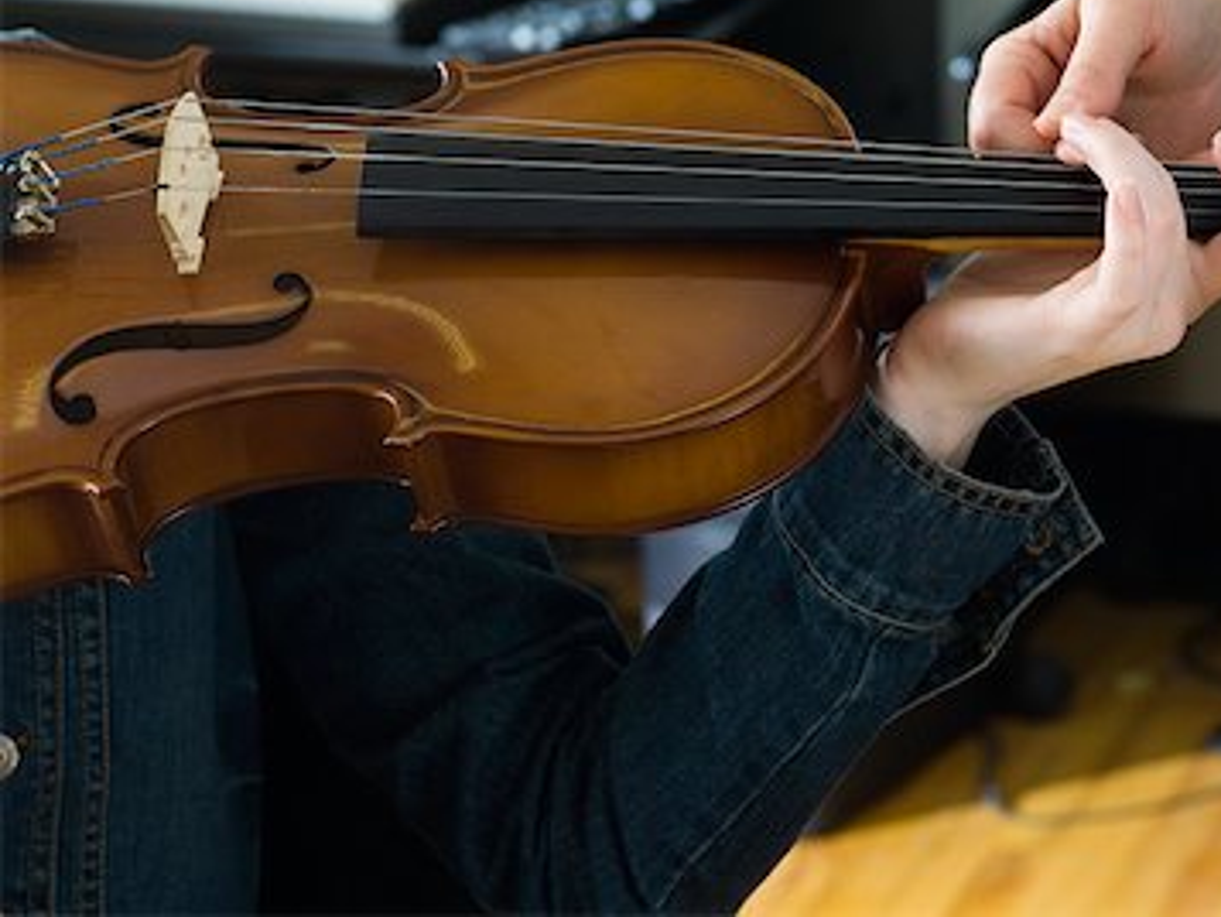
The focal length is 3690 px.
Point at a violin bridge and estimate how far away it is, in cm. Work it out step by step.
Position in the image: (186, 183)
Endpoints: (182, 272), (189, 90)
Span in pixels = √((189 - 182)² + (272 - 90)²) = 182 px
Real span ≈ 4.1 cm
Depth = focal length · real span / span in pixels = 3690 · 4.1 / 182 = 83.1 cm
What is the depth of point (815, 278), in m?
0.820
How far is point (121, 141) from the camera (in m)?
0.851
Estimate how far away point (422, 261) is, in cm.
82.2
